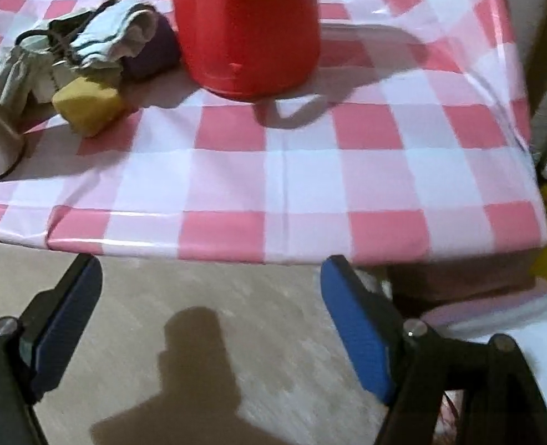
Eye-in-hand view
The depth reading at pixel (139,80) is 31 cm.
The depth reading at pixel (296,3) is 22 cm.
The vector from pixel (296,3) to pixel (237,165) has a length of 14 cm.
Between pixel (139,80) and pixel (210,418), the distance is 31 cm.
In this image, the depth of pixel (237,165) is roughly 26 cm.
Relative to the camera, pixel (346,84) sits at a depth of 30 cm.
